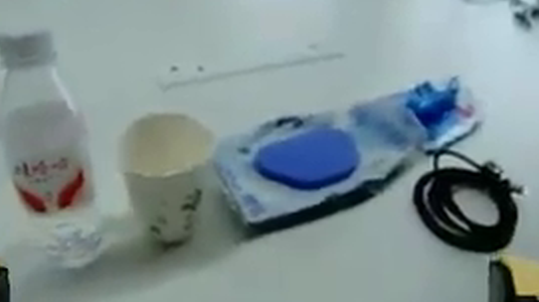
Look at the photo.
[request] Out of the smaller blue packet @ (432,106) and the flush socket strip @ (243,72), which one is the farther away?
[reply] The flush socket strip
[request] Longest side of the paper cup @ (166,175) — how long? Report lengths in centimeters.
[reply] ~10 cm
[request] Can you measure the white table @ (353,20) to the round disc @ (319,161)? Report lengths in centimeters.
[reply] ~47 cm
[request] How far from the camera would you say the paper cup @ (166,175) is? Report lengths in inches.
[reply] ~10 in
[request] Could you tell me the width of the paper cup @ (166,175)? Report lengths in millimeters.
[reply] ~55 mm
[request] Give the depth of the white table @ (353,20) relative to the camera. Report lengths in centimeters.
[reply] ~78 cm
